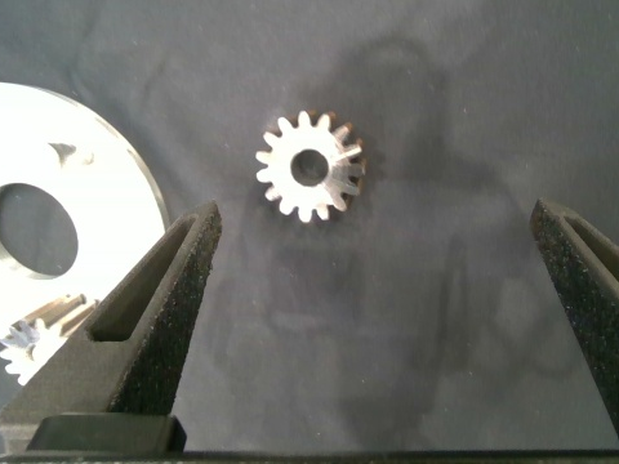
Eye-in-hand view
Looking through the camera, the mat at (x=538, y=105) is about 0.164 metres away.
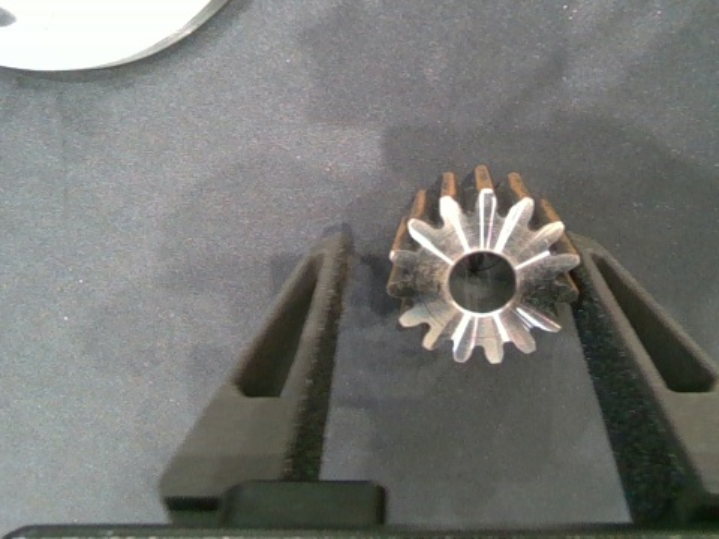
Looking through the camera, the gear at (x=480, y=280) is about 0.109 metres away.
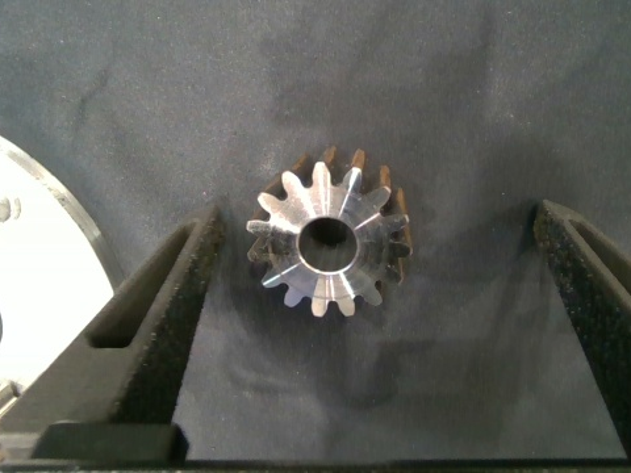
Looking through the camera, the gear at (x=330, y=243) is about 0.122 metres away.
